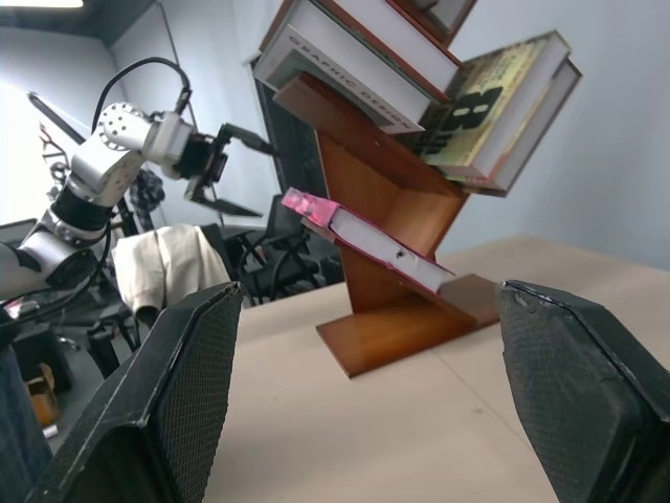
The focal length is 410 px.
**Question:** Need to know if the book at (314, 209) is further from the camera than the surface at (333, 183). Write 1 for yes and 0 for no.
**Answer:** 0

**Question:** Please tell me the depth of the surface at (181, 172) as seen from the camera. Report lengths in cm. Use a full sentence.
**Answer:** The z-distance from the camera to the surface at (181, 172) is 50.8 cm.

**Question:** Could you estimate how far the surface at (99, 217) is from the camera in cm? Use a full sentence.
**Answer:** The surface at (99, 217) is at a depth of 50.3 cm.

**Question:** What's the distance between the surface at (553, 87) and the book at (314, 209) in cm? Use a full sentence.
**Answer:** From the surface at (553, 87) to the book at (314, 209) it is 29.1 cm.

